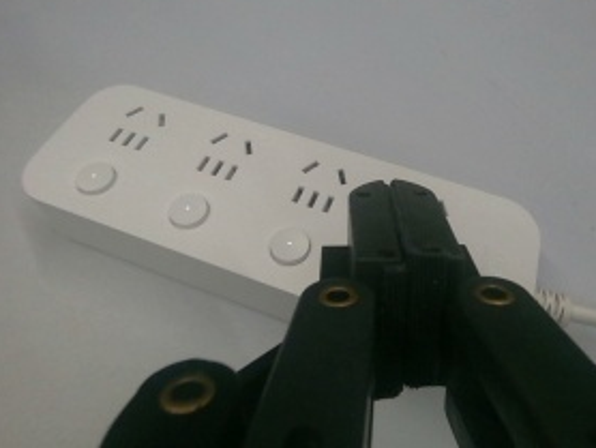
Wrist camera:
Query: A robot computes the horizontal offset from the power strip near (185, 187) to the button near (290, 243) in image pixels, with x increasing rightward. Is that offset positive or negative?
1: negative
2: positive
Result: 2
Query: Tap the button near (290, 243) on its left side, camera view. Does the button near (290, 243) end up closer or farther, relative to the power strip near (185, 187)?
1: farther
2: closer
Result: 1
